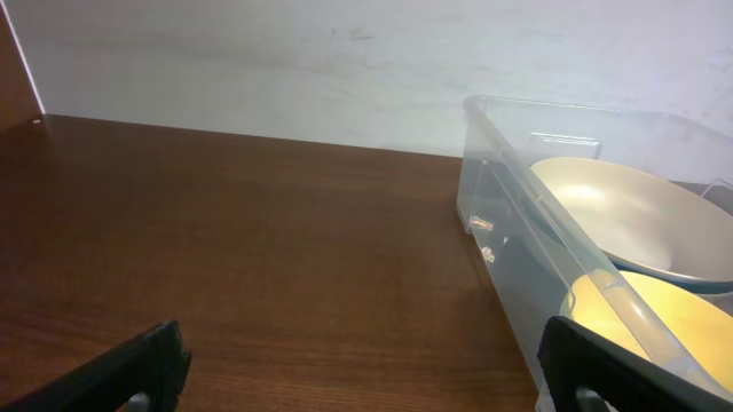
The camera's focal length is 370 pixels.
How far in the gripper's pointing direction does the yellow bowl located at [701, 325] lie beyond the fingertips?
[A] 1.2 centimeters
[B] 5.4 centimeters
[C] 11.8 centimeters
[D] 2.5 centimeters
C
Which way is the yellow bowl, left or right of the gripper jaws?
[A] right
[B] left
A
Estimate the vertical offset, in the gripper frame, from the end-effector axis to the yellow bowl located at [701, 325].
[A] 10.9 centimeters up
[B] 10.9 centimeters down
B
